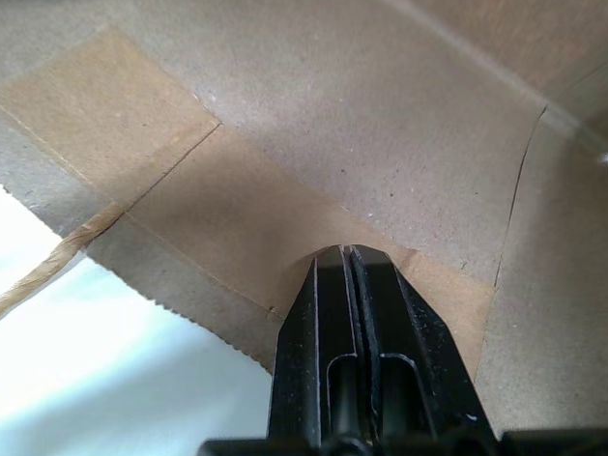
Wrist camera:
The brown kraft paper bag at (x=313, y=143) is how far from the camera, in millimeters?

120 mm.

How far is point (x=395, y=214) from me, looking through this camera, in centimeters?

11.8 cm.

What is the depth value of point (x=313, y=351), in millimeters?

63 mm.

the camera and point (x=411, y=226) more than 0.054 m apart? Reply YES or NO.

YES.

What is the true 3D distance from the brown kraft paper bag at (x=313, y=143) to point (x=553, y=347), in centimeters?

9.2 cm.

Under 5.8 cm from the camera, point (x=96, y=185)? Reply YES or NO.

NO.

